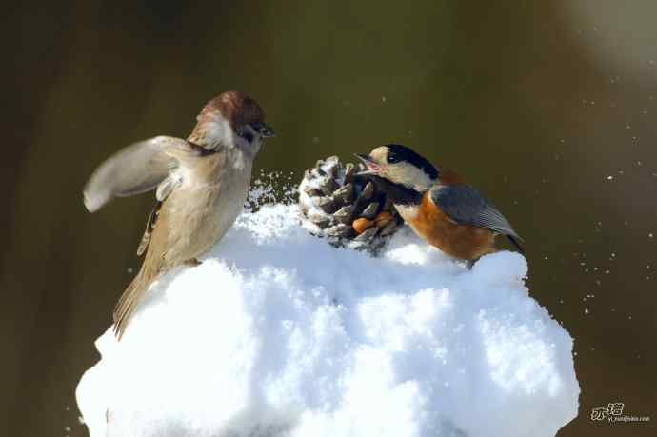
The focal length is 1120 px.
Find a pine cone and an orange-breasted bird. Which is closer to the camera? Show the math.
Pine cone: pixel (346, 207), depth ≈ 53.4 cm
Orange-breasted bird: pixel (438, 203), depth ≈ 59.8 cm
Compare the depths: 53.4 < 59.8
Answer: pine cone
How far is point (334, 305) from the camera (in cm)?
46.7
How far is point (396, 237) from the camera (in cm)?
54.8
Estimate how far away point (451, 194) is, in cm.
61.0
